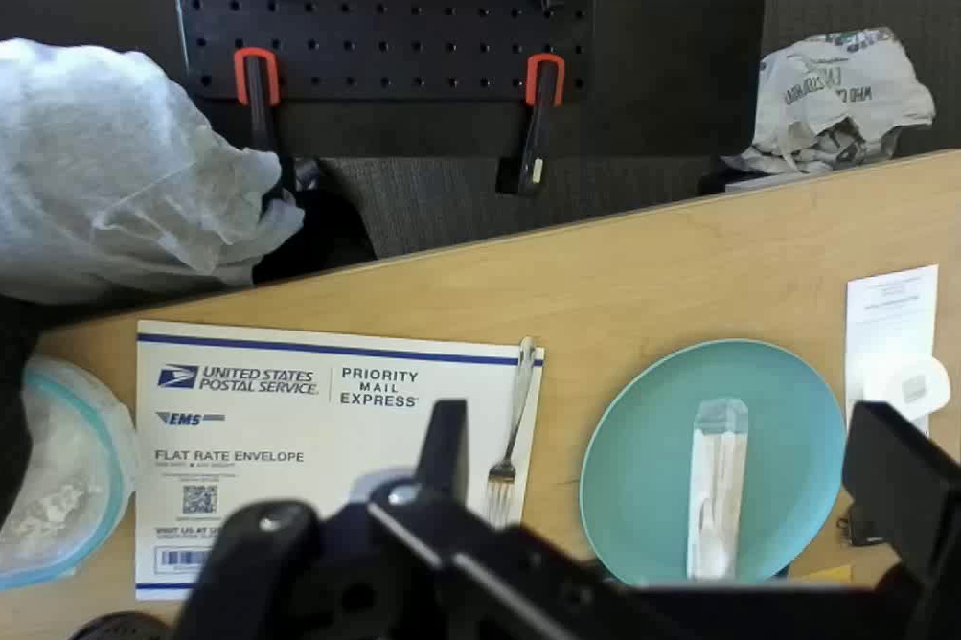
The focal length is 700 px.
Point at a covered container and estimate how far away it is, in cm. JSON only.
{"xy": [58, 478], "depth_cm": 51.0}
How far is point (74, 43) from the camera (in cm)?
48.2
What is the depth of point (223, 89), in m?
0.503
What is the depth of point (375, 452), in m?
0.633
